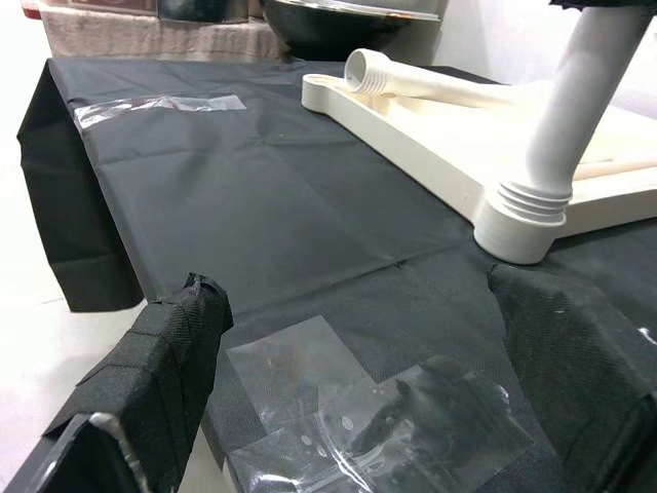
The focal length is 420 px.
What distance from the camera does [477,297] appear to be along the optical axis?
0.817ft

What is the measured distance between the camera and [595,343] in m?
0.07

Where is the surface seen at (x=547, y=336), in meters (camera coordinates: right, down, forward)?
(0.042, 0.017, 0.079)

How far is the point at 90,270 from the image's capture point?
69.0 centimetres

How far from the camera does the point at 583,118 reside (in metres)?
0.24

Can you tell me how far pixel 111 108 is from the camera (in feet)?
1.31

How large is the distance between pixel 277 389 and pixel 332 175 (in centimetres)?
21.5

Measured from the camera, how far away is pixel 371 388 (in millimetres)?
186

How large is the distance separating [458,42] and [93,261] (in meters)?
0.85

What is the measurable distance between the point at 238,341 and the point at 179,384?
0.12 metres

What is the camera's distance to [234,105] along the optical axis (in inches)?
18.15

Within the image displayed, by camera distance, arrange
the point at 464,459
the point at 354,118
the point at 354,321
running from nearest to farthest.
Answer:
the point at 464,459
the point at 354,321
the point at 354,118

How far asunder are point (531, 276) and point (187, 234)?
21.4 cm

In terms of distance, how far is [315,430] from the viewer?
0.17m

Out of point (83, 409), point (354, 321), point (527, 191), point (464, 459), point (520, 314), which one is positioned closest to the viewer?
point (83, 409)

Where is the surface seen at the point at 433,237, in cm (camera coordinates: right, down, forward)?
(7.3, -0.6, 29.6)

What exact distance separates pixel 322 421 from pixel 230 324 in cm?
8.8

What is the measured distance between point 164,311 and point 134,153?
0.30 m

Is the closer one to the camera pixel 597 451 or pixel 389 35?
pixel 597 451

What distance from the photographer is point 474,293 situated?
0.25m

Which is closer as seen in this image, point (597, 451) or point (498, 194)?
point (597, 451)

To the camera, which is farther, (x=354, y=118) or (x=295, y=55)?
(x=295, y=55)

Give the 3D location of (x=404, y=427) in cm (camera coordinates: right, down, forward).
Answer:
(3.1, 7.6, 17.3)
